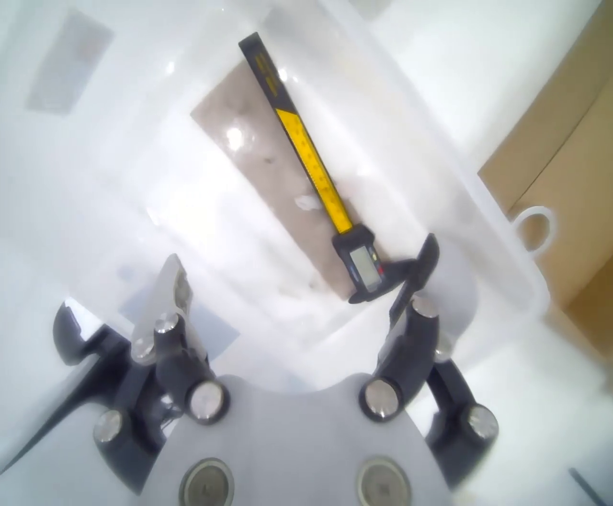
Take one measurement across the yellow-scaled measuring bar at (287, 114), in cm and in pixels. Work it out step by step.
Physical span: about 16.3 cm
Opposite edges: (247, 37), (348, 230)
Apparent span = sqrt((348 - 247)^2 + (230 - 37)^2) = 218 px
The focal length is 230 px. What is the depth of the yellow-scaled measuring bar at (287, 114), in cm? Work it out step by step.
Distance from the camera = focal length * physical span / apparent span = 230 * 16.3 / 218 = 17.2 cm
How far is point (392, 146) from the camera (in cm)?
18.9
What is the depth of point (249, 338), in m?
0.247
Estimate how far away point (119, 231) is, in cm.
21.0
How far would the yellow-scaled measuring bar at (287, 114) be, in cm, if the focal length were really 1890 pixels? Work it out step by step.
Distance from the camera = focal length * physical span / apparent span = 1890 * 16.3 / 218 = 141.3 cm
